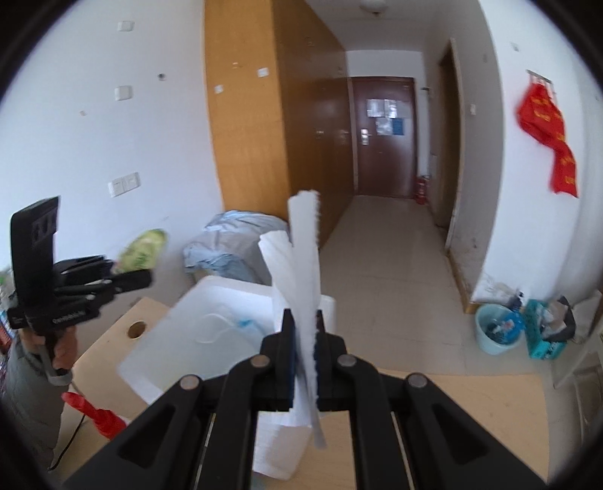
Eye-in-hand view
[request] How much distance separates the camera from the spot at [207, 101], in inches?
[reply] About 50.6 in.
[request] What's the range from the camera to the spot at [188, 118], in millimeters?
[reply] That's 1199 mm.
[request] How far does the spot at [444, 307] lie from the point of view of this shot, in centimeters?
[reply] It's roughly 136.9 cm from the lens.
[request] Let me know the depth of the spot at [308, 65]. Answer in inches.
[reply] It's roughly 56.0 in from the lens.
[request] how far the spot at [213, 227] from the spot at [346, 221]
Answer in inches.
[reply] Looks like 68.5 in.
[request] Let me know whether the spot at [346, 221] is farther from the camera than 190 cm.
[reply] Yes
